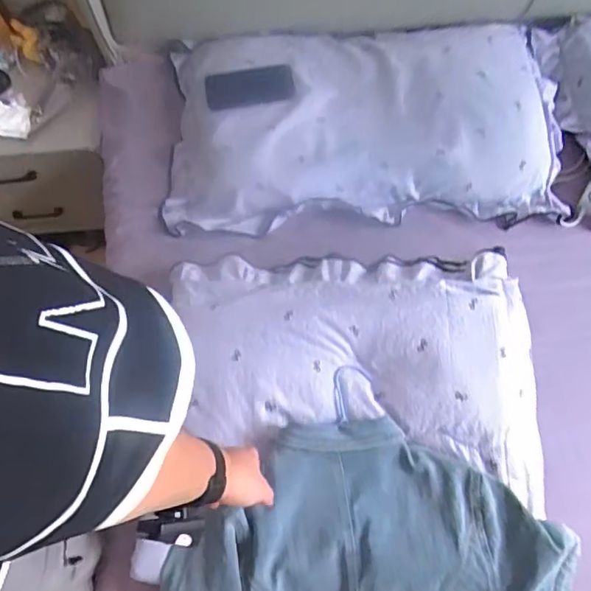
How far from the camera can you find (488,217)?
976 mm

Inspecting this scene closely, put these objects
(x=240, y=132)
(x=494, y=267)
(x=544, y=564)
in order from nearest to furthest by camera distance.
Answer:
(x=544, y=564) < (x=494, y=267) < (x=240, y=132)

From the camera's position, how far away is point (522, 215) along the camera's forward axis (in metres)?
0.97

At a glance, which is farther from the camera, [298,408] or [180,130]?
[180,130]

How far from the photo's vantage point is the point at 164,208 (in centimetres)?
99.0

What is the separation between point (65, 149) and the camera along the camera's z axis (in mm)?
1077

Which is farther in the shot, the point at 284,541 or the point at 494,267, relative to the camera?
the point at 494,267

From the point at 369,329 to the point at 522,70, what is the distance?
619 millimetres

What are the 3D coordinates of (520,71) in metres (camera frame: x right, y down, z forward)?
(0.429, -0.428, 1.002)

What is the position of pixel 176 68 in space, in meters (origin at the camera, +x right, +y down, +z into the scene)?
(-0.244, -0.465, 1.077)

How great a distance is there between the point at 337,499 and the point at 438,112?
26.61 inches

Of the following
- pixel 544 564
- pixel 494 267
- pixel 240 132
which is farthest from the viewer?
pixel 240 132

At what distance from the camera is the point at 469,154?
95.5cm

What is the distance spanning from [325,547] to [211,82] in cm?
87.1

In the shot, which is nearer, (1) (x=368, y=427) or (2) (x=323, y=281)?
(1) (x=368, y=427)

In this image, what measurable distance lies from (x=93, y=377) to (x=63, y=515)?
0.08 m

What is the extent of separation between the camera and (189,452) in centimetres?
47.7

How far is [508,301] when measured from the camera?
82.8 cm

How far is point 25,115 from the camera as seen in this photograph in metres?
1.09

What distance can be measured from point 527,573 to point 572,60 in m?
0.96

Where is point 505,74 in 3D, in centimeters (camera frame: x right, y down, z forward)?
(39.2, -41.3, 98.0)

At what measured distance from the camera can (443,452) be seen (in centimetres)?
72.5

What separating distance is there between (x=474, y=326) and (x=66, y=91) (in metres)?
0.96
